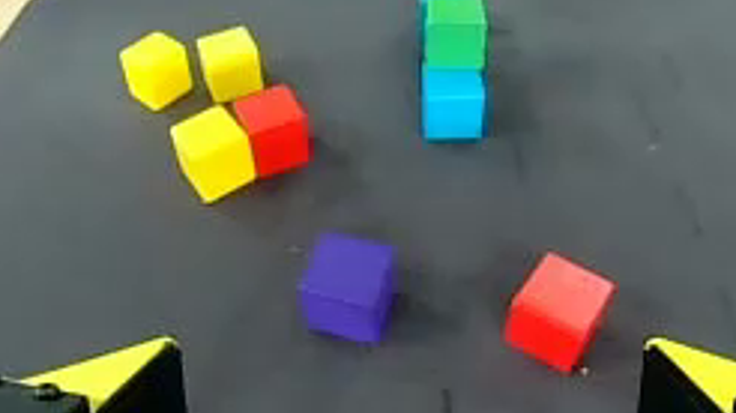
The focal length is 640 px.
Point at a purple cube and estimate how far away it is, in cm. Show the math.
Pixel: (345, 291)
Opposite edges: (302, 276), (392, 298)
Apparent span = √((392 - 302)² + (298 - 276)²) = 93 px
Real span ≈ 3.5 cm
Distance = focal length × real span / apparent span = 640 × 3.5 / 93 = 24.1 cm
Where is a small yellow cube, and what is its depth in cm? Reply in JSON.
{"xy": [160, 82], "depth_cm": 34.3}
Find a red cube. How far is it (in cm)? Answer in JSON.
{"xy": [557, 312], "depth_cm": 22.0}
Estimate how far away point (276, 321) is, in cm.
24.6
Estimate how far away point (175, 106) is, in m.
0.351
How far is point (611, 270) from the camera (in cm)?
26.6
